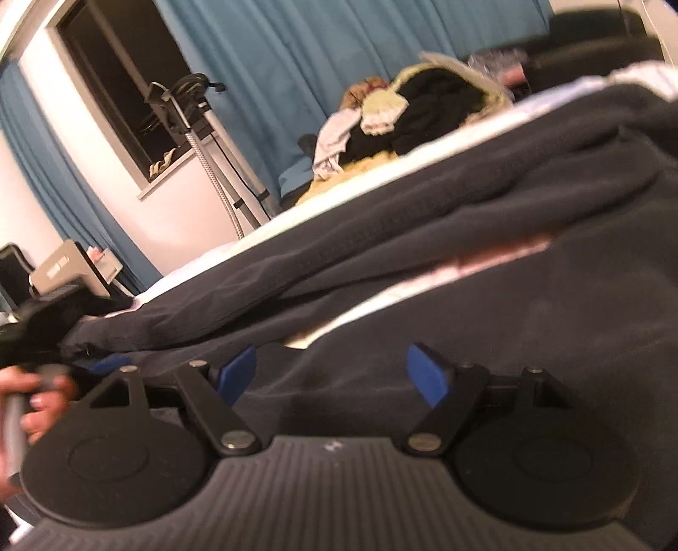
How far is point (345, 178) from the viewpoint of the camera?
924 mm

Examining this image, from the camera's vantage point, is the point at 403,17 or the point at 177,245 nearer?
the point at 403,17

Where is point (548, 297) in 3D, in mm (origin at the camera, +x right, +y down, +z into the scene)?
(125, 13, 153)

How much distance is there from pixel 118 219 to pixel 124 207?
0.320 ft

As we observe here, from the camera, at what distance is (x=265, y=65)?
3.652ft

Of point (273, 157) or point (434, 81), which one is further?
point (273, 157)

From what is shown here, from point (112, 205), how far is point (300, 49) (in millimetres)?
1348

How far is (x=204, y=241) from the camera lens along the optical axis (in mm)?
1643

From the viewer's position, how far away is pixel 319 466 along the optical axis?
52mm

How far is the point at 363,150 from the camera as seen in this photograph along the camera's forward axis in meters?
0.937

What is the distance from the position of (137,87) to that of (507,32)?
6.206ft

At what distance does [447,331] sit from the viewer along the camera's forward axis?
0.176m

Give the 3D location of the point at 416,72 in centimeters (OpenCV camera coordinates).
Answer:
(26.9, -66.3, 85.5)

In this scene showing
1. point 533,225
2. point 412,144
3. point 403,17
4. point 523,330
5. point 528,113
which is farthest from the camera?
point 403,17

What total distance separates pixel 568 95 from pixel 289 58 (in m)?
1.142

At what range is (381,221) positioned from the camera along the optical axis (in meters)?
0.232

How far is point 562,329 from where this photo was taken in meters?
0.136

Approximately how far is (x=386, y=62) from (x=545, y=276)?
1.327 m

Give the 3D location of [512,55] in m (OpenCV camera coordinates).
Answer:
(0.740, -0.914, 0.923)

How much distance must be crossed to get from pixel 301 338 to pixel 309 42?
1.310 metres

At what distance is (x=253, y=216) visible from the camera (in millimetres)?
1304

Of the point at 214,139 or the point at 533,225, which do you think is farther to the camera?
the point at 214,139

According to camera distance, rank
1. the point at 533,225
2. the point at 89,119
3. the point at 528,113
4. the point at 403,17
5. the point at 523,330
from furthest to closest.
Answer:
the point at 89,119
the point at 403,17
the point at 528,113
the point at 533,225
the point at 523,330
